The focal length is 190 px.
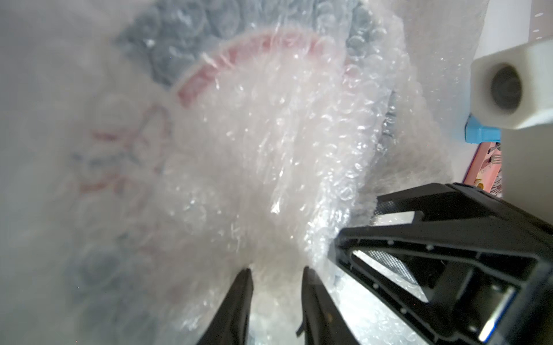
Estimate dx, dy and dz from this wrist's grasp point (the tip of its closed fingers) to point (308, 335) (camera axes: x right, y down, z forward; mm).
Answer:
(14, 15, -13)

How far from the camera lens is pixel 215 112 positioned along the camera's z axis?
7.5cm

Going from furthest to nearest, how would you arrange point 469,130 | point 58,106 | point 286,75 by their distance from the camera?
point 469,130
point 286,75
point 58,106

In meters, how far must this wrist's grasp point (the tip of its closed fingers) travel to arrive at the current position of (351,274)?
0.05

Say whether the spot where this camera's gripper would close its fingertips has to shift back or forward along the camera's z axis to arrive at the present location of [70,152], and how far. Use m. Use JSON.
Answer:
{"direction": "back", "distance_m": 0.037}

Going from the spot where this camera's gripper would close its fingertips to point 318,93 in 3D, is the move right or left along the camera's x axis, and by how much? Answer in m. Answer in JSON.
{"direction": "right", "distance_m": 0.020}

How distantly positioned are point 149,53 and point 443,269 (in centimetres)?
15.8

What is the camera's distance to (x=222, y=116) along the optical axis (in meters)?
0.08

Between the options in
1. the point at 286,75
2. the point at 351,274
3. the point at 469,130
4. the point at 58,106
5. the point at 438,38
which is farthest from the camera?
the point at 469,130

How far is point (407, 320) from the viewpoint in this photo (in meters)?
0.10

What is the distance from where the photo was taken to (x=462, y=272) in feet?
0.28

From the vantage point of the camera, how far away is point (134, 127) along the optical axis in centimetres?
6.4

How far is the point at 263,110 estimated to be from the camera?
0.267ft

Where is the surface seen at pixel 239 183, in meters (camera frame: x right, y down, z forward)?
(-0.016, 0.006, 0.089)

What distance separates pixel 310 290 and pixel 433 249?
0.214ft

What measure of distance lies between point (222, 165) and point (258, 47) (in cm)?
4.6

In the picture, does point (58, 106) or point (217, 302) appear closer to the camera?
point (58, 106)

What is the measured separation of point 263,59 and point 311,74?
23 mm

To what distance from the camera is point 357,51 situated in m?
0.10

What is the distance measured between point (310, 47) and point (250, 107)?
3.7cm

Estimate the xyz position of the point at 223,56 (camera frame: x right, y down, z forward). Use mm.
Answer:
(-19, -39, 71)

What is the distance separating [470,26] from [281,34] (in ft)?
0.86

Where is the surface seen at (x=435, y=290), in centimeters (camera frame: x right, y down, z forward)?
(8.0, 5.7, 9.7)

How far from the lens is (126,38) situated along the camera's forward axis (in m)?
0.06

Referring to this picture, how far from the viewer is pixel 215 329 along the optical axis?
0.06m

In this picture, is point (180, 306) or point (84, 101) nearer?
point (84, 101)

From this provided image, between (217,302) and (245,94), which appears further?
(217,302)
